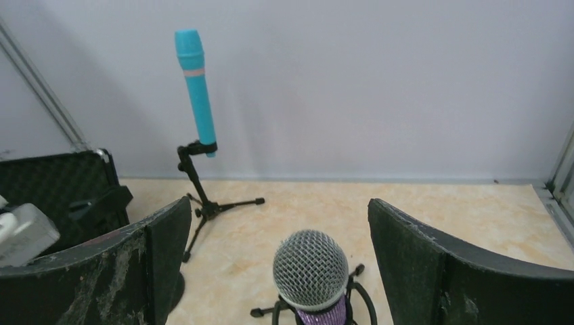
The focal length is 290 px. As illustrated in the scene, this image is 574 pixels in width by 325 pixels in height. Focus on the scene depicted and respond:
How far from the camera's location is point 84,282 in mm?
68

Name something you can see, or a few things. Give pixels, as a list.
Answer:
- purple microphone (311, 269)

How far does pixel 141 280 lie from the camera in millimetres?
95

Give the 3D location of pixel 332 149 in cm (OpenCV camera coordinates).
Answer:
(10.5, -3.4, 68.8)

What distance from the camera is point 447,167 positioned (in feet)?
2.110

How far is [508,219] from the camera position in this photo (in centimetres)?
52.5

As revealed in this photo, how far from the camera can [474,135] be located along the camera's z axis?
58.7 centimetres

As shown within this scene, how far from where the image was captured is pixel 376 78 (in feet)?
1.856

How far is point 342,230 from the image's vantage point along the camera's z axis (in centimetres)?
57.6

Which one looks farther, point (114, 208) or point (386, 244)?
point (114, 208)

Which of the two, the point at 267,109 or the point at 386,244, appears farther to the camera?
the point at 267,109

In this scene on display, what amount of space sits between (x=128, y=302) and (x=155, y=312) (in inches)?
0.86

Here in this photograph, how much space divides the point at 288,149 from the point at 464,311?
2.143ft

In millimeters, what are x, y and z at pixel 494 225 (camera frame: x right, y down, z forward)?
(372, 109, 520)

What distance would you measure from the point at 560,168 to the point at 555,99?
15.1 centimetres

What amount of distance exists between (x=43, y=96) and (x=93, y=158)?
15.09 inches

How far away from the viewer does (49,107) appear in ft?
2.573

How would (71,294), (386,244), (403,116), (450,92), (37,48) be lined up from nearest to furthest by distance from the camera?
(71,294) < (386,244) < (450,92) < (403,116) < (37,48)
